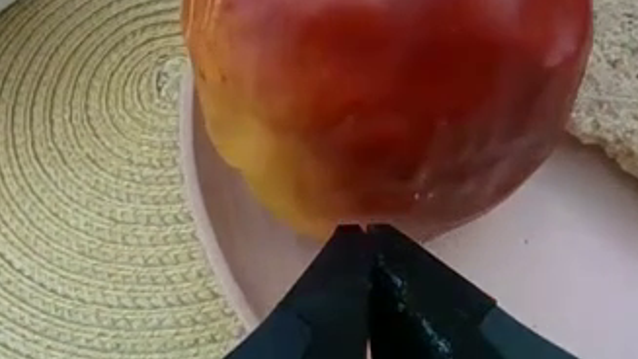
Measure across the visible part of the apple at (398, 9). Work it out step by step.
Physical size ≈ 6.8 cm
Endpoints: (184, 9), (592, 9)
Apparent size = 592 − 184 = 408 px
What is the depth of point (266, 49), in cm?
9.6
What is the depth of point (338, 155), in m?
0.10
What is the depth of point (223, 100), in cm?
10.6
